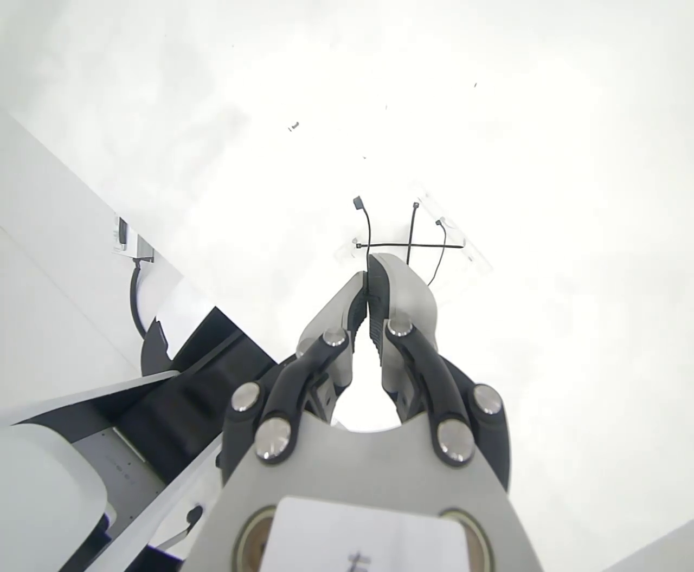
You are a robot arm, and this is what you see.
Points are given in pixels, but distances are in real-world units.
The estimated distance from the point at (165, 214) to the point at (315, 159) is 19 centimeters.
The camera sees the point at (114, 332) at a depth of 118 centimeters.
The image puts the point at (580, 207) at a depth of 20 centimeters.
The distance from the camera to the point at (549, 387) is 22 centimeters.
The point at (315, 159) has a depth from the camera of 24 centimeters.
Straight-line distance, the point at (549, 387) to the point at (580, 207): 16 centimeters.
